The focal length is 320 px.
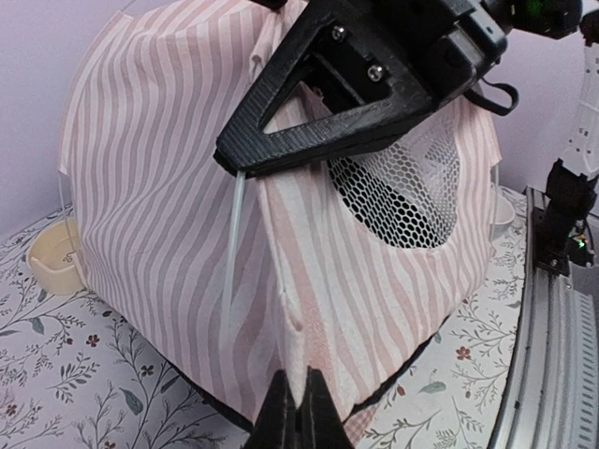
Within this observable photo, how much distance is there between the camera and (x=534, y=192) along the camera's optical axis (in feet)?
1.945

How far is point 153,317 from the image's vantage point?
0.540 feet

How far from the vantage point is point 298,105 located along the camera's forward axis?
0.398 feet

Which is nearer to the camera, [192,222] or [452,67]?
[452,67]

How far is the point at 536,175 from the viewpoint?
1.955 feet

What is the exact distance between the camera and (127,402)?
23.2cm

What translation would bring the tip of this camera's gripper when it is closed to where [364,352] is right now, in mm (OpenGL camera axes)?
(29, -5, -35)

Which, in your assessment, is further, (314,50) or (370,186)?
(370,186)

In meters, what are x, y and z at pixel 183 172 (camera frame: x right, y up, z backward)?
(-0.063, 0.027, -0.169)

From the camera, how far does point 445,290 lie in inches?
8.35

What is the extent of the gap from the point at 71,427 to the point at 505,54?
903 millimetres

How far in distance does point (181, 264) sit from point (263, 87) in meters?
0.095

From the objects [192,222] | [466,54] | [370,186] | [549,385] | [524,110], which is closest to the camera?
[466,54]

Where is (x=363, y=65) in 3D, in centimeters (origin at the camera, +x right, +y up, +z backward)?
(2.5, 5.8, -10.8)

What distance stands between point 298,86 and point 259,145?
0.123 ft

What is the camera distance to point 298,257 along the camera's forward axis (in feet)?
0.332

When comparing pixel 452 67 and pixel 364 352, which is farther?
pixel 364 352

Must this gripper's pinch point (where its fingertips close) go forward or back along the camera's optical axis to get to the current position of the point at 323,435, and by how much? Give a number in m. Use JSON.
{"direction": "back", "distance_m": 0.034}

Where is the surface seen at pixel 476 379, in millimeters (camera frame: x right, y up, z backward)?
(180, -159, -258)

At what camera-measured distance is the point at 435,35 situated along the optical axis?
0.095 m

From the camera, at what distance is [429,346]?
296mm

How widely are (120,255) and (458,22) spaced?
0.223m

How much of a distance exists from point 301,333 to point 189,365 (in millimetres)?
92

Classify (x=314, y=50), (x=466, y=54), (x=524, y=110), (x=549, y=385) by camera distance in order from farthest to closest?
1. (x=524, y=110)
2. (x=549, y=385)
3. (x=314, y=50)
4. (x=466, y=54)

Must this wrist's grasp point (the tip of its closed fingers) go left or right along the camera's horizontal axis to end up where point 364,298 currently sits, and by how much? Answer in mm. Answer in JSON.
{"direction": "right", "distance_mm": 32}

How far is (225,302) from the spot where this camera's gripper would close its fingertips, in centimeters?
5.0

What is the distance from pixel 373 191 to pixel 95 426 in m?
0.303
